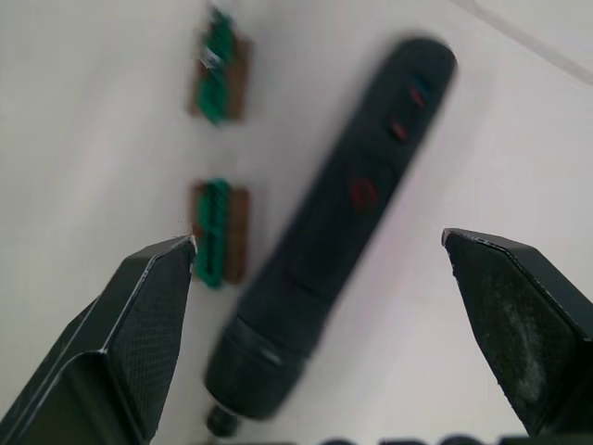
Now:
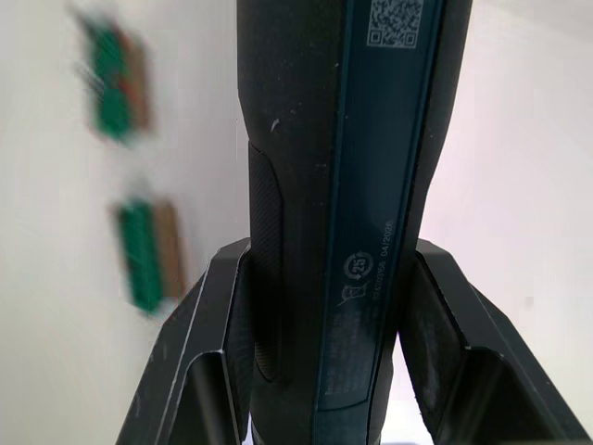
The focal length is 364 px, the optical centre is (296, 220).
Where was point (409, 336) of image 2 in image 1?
on the gripper
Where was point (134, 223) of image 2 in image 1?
[210, 200]
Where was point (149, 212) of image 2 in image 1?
[226, 193]
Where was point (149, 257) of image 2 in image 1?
[218, 234]
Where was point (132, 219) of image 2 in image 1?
[208, 195]
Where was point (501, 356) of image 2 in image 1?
on the gripper
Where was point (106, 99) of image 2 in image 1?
[206, 83]
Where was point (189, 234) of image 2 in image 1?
[259, 220]
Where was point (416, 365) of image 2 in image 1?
on the gripper
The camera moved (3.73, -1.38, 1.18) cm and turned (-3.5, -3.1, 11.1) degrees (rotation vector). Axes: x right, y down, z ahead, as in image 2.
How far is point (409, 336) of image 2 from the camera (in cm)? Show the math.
Match in image 1: it moves with the camera, so can't triangulate
Depth by eye ≈ 7.9 cm
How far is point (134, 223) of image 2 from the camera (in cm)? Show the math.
Match in image 1: (210, 200)
Lens distortion: small
Corrected for the turn = (210, 200) rotated by (3.5, 3.1, -11.1) degrees = (226, 193)
Parallax in x = 226 − 134 = 92 px
Pixels from centre = 226 − 296 = -70 px
Depth = (focal length × move right − pixels from centre × move ahead) ÷ parallax = (364 × 3.73 − (-70) × 1.18) ÷ 92 = (1357.72 − (-82.6)) ÷ 92 = 1440.32 ÷ 92 = 15.7 cm
